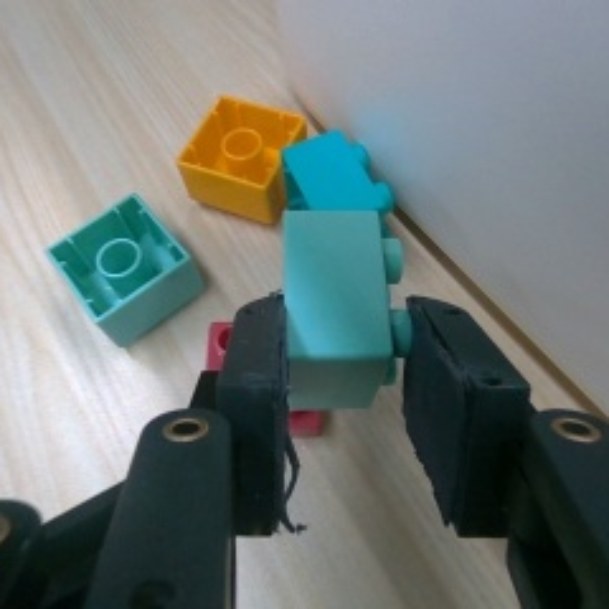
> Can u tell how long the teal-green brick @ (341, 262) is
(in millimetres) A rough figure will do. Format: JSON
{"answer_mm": 34}
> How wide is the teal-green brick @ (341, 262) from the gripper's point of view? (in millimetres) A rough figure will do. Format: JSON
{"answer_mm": 16}
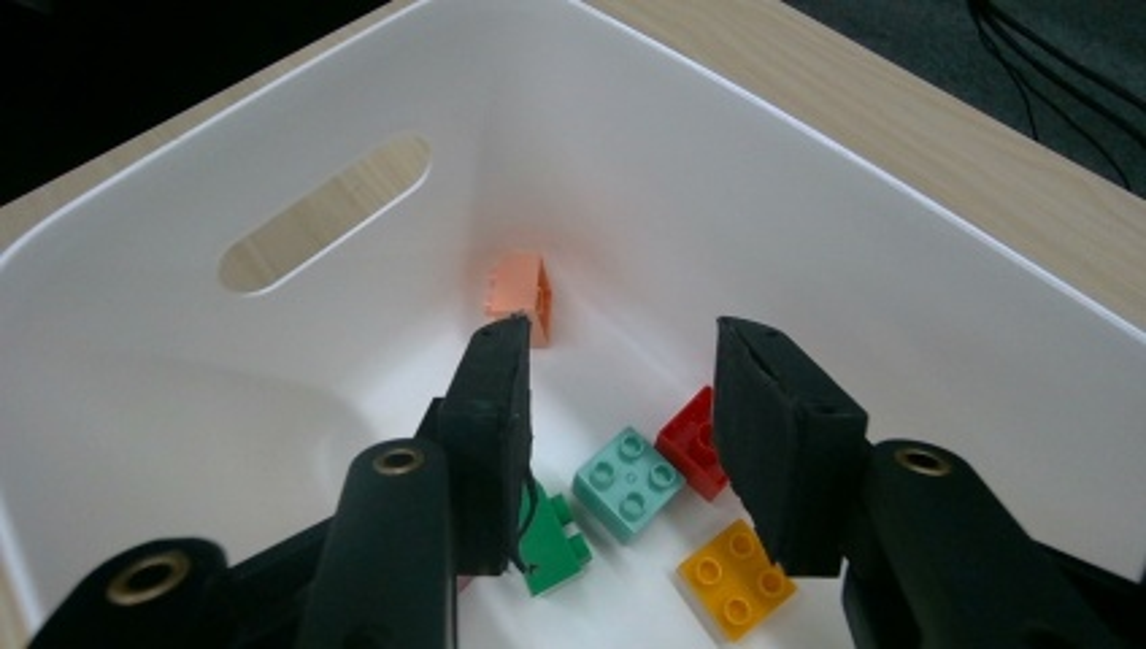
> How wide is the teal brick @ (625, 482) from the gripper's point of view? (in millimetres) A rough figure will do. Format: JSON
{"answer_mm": 34}
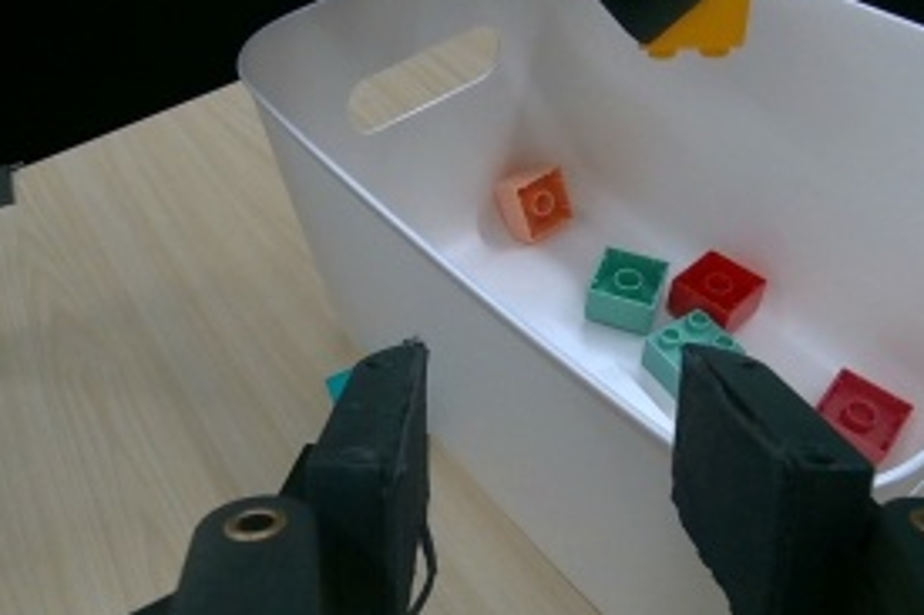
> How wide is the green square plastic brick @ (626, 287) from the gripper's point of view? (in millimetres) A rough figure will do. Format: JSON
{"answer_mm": 32}
